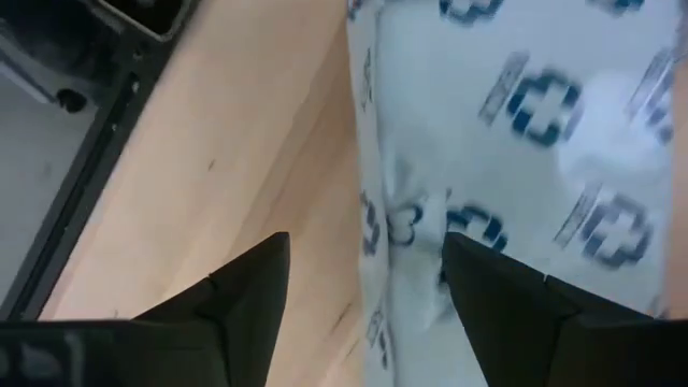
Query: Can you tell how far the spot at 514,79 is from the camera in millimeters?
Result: 140 mm
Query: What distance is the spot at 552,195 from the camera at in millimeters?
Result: 145 mm
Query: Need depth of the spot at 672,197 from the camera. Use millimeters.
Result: 144 mm
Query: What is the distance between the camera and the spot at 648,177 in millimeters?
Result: 143 mm
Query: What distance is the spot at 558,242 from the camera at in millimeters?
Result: 146 mm
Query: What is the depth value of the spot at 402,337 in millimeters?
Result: 159 mm
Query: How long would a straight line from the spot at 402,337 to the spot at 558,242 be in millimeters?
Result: 79 mm
